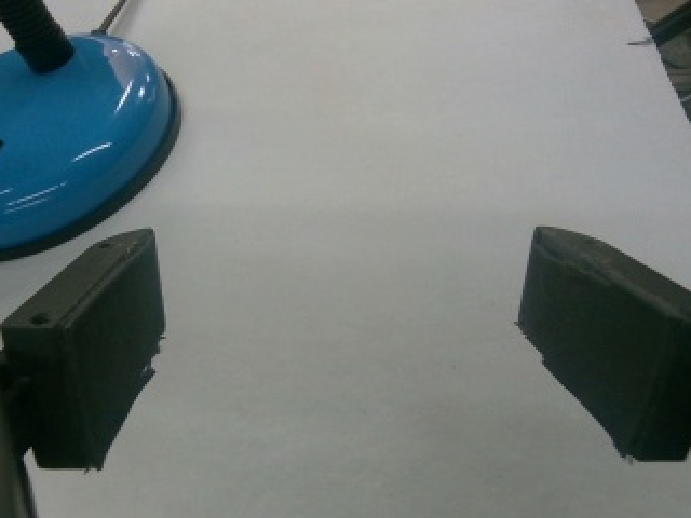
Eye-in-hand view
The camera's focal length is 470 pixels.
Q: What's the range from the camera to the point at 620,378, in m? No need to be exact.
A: About 0.08 meters from the camera.
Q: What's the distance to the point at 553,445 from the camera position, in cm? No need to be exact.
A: Estimated at 13 centimeters.
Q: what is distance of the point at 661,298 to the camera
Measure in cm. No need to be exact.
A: That's 7 centimeters.
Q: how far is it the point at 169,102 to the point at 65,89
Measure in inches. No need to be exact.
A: Looks like 2 inches.
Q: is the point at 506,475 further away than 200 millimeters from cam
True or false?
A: False.
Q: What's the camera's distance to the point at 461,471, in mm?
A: 126 millimeters, roughly.
